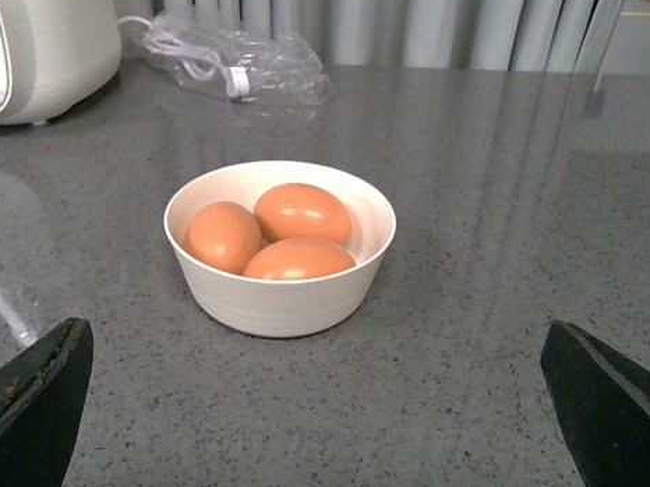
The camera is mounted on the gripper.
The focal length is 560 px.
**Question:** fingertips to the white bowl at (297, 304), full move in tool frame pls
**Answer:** right by 0.7 cm, down by 9.1 cm and forward by 11.9 cm

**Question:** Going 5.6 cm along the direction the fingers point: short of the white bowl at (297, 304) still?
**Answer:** yes

